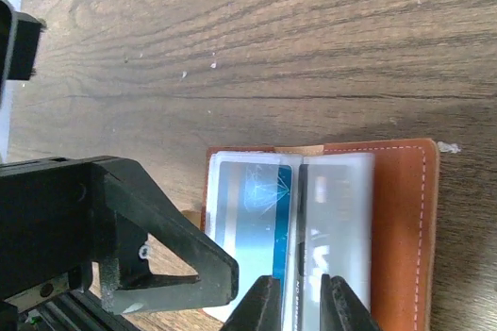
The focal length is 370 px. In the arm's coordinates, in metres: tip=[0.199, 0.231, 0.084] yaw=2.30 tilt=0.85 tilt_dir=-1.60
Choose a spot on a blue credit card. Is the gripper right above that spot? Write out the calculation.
Blue credit card: at (255, 190)
Where the gripper would land: (369, 277)
Error right in the picture ~ -0.075 m
Error up in the picture ~ 0.033 m
Picture right, in the arm's axes = (cos(yaw), sin(yaw)) = (cos(2.30), sin(2.30)) = (-0.666, 0.746)
Picture up, in the arm's axes = (-sin(yaw), cos(yaw)) = (-0.746, -0.666)
Move = error right * picture right + error up * picture up = -0.075 * (-0.666, 0.746) + 0.033 * (-0.746, -0.666) = (0.025, -0.078) m
Target = tip + move = (0.199, 0.231) + (0.025, -0.078) = (0.224, 0.153) m
Distance to move = sqrt(0.025**2 + (-0.078)**2) = 0.082 m
Lined up (within 0.02 m)? 0.082 >= 0.02, so no
